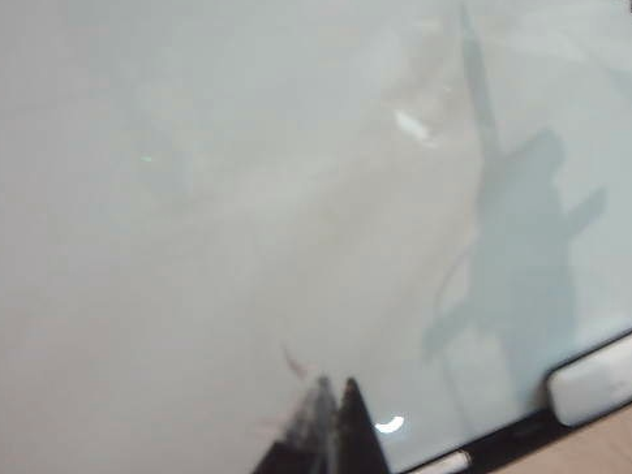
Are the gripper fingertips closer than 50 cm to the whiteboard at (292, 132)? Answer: Yes
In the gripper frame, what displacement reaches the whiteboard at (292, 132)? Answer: 6.9 cm to the left, 11.5 cm down, 33.3 cm forward
